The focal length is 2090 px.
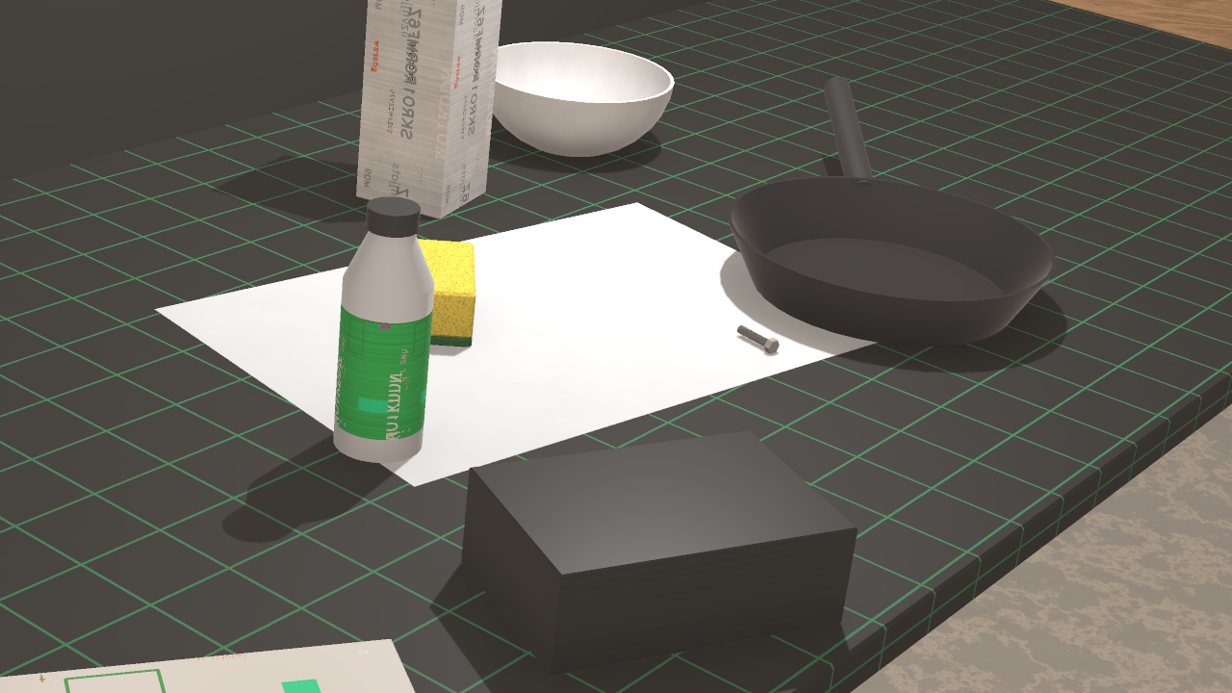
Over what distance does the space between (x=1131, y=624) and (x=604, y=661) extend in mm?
1651

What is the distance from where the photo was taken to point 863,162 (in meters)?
1.649

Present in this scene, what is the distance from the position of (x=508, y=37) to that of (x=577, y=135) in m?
0.485

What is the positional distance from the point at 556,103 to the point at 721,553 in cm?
69.8

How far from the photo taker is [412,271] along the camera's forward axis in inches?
46.27

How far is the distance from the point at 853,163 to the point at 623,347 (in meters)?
0.343

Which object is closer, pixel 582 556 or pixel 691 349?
pixel 582 556

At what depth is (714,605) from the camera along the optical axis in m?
1.060

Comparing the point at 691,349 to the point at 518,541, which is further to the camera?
the point at 691,349

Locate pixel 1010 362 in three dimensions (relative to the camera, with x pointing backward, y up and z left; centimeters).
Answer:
(-144.5, -1.1, -27.2)

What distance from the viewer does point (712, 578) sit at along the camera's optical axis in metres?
1.051

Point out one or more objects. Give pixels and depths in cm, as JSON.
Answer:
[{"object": "bowl", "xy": [581, 83], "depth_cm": 181.9}, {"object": "bolt", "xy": [759, 339], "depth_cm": 141.9}]

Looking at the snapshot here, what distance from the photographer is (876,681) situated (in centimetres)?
237.7

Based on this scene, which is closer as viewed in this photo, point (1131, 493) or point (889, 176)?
point (889, 176)

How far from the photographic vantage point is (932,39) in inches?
86.38

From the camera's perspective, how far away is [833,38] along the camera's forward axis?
2156 mm

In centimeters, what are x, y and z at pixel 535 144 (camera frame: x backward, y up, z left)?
(-172.1, 16.6, 6.6)

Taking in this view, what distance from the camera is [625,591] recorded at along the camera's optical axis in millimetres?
1029
